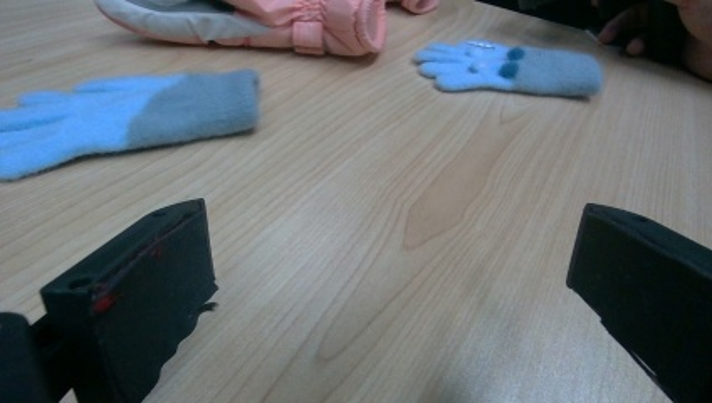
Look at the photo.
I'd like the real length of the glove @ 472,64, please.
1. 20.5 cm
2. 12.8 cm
2
